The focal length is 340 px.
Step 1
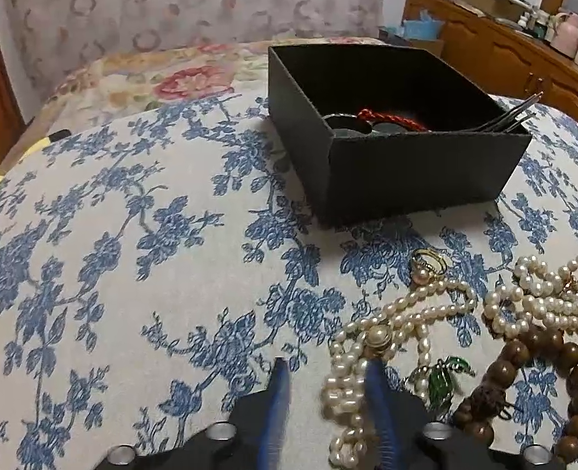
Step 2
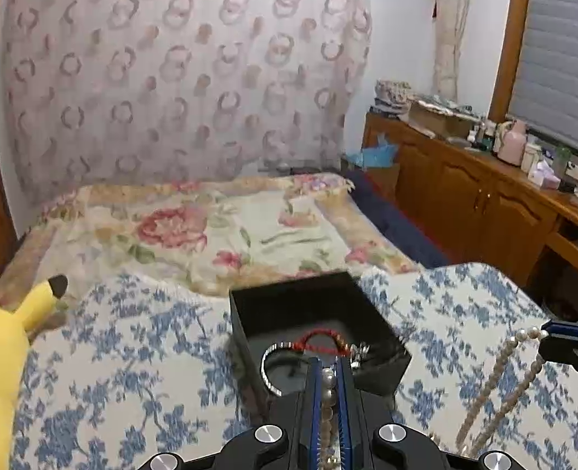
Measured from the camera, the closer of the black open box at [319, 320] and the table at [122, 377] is the table.
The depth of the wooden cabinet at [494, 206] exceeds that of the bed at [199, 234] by 27.0cm.
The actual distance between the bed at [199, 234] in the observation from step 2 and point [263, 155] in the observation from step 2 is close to 122.5cm.
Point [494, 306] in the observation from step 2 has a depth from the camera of 40.1cm.
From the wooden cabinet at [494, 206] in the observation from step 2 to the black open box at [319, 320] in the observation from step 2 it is 135.1cm.
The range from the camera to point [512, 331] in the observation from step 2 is 35.7cm.
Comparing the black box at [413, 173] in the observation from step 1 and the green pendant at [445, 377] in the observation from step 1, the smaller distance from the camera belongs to the green pendant.
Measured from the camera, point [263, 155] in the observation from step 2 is 217.2cm away.
